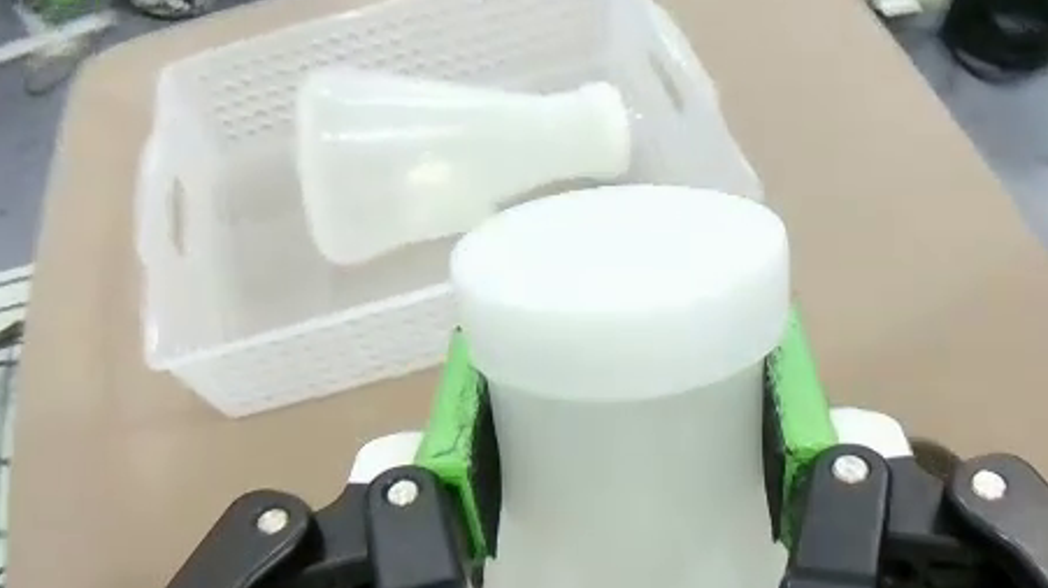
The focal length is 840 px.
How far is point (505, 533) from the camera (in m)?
0.128
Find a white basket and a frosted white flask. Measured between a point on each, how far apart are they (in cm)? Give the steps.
White basket: pixel (226, 314), depth ≈ 41.1 cm
Frosted white flask: pixel (407, 159), depth ≈ 40.4 cm
Gap in the image plane ≈ 13.3 cm
Depth gap = 41.1 - 40.4 = 0.7 cm
Distance = √(gap in the image plane² + depth gap²) = √(13.3² + 0.7²) = 13.3 cm
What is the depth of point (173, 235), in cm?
38.4
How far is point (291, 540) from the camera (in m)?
0.093
